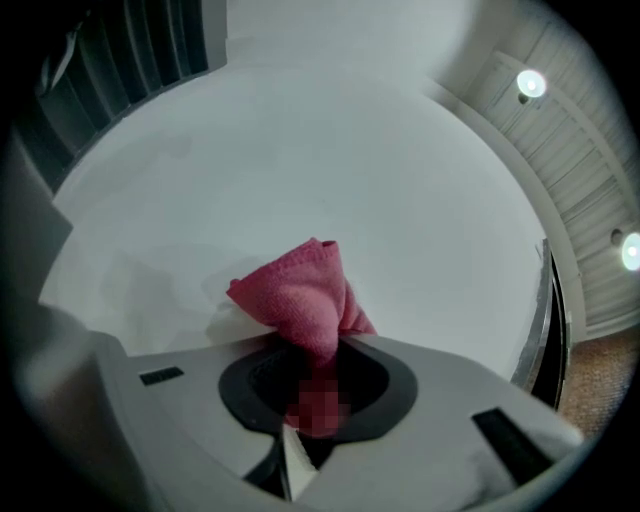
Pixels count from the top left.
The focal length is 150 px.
**Question:** I want to know how far the spot at 420,157 is from the camera.
**Answer:** 0.230m

**Question:** What's the camera depth reading for the spot at 288,189?
**Answer:** 0.150m

**Question:** Given the spot at 440,278 and the spot at 252,139, return the one farther from the camera.
**Answer:** the spot at 252,139

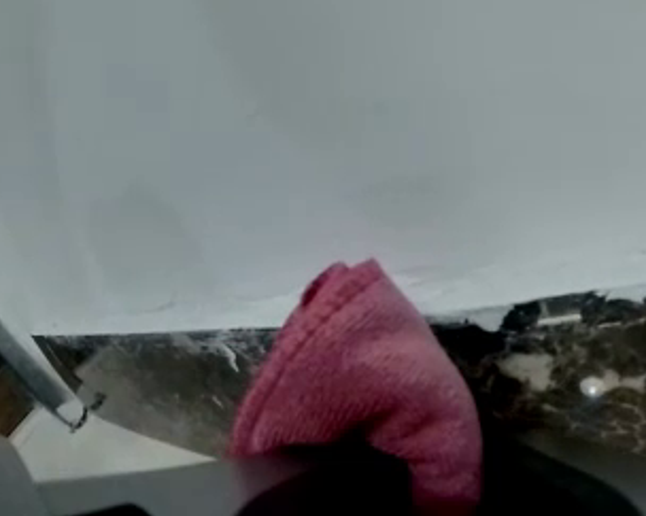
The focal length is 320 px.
**Question:** I want to know how far the spot at 343,408 is from the camera.
**Answer:** 0.084m

**Question:** What's the camera depth reading for the spot at 192,30?
**Answer:** 0.094m

**Question:** Given the spot at 500,372 and the spot at 224,376, return the one farther from the camera.
**Answer:** the spot at 224,376

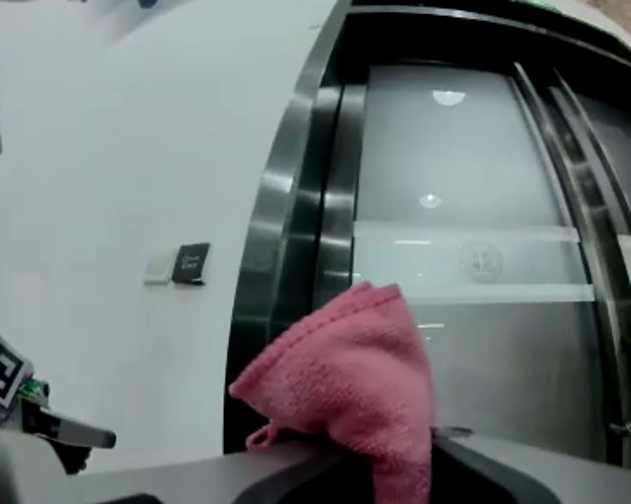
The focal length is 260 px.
**Question:** I want to know how far the spot at 541,416 is from the camera.
**Answer:** 0.371m

**Question:** What's the camera depth reading for the spot at 557,203?
**Answer:** 0.573m

**Question:** Given the spot at 399,104 and the spot at 441,198, return the one farther from the camera.
**Answer:** the spot at 399,104

